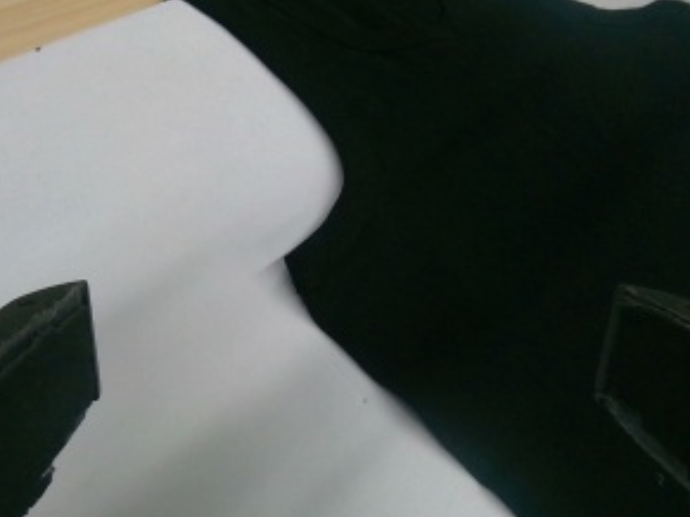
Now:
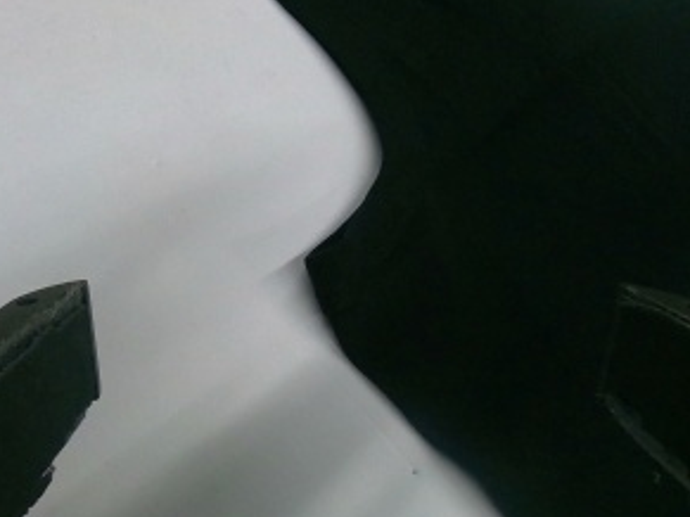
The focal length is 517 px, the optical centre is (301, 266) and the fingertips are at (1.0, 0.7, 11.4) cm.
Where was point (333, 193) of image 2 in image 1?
[308, 209]
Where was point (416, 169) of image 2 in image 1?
[369, 188]
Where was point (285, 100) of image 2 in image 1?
[271, 143]
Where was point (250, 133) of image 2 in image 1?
[244, 170]
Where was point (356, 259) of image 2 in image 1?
[323, 257]
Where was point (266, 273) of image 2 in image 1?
[256, 271]
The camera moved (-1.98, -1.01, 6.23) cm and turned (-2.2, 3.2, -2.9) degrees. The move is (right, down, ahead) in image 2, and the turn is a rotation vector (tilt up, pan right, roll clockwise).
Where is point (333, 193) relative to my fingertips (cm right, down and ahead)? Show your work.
Match in image 1: (308, 209)
Lens distortion: small
With the camera's turn undone = (308, 209) rotated by (2.2, -3.2, 2.9) degrees = (282, 188)
Shift in x = 282 − 333 = -51 px
Pixels from centre = 282 − 301 = -19 px
Depth = (focal length × move right − pixels from centre × move ahead) / shift = (517 × (-1.98) − (-19) × 6.23) / (-51) = (-1023.66 − (-118.37)) / (-51) = -905.29 / (-51) = 17.8 cm
Right of the camera = (x − centre x) × depth / focal length = (333 − 301) × 17.8 / 517 = 1.1 cm
Down from the camera = (y − centre y) × depth / focal length = (193 − 266) × 17.8 / 517 = -2.5 cm
From the fingertips = (right, down, depth) − fingertips = (1.1, -2.5, 17.8) − (1.0, 0.7, 11.4) = (0.1, -3.2, 6.4) cm
Between the fingers? no
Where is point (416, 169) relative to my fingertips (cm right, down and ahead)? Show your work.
Match in image 1: (369, 188)
Lens distortion: small
With the camera's turn undone = (369, 188) rotated by (2.2, -3.2, 2.9) degrees = (345, 171)
Shift in x = 345 − 416 = -71 px
Pixels from centre = 345 − 301 = 44 px
Depth = (focal length × move right − pixels from centre × move ahead) / shift = (517 × (-1.98) − 44 × 6.23) / (-71) = (-1023.66 − 274.12) / (-71) = -1297.78 / (-71) = 18.3 cm
Right of the camera = (x − centre x) × depth / focal length = (416 − 301) × 18.3 / 517 = 4.1 cm
Down from the camera = (y − centre y) × depth / focal length = (169 − 266) × 18.3 / 517 = -3.4 cm
From the fingertips = (right, down, depth) − fingertips = (4.1, -3.4, 18.3) − (1.0, 0.7, 11.4) = (3.1, -4.1, 6.9) cm
Between the fingers? no
